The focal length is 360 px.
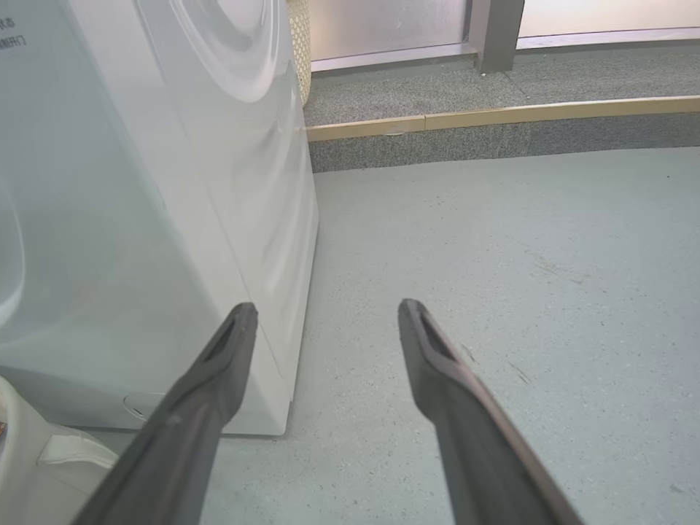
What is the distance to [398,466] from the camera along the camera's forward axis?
1.389ft

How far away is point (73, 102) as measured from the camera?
142mm

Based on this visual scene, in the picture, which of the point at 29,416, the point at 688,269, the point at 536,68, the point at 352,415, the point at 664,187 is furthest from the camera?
the point at 536,68

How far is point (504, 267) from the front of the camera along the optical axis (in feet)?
2.11

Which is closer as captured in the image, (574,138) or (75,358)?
(75,358)

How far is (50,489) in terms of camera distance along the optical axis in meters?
0.27

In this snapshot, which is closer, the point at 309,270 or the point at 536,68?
the point at 309,270

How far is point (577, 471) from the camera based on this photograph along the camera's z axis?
1.337ft

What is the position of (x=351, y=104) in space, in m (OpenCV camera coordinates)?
(0.001, -0.412, 0.928)

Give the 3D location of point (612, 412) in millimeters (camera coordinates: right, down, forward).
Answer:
(323, 185, 451)

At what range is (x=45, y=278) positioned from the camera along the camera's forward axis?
22.4cm

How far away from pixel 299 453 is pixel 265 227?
283mm

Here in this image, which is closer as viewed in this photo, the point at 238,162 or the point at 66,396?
the point at 238,162

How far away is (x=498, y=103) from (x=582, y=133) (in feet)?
0.69

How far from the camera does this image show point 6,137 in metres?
0.15

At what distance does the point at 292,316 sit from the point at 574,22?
1.20m

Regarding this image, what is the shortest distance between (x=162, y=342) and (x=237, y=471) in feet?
0.79

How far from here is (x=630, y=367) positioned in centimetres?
49.2

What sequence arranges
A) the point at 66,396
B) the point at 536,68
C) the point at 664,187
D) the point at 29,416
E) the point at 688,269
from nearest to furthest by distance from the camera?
the point at 29,416, the point at 66,396, the point at 688,269, the point at 664,187, the point at 536,68

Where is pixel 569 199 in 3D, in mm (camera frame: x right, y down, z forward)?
(457, -132, 770)

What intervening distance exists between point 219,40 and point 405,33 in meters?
1.00

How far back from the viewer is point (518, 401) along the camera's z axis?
47.1cm

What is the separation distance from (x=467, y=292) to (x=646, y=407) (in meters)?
0.27
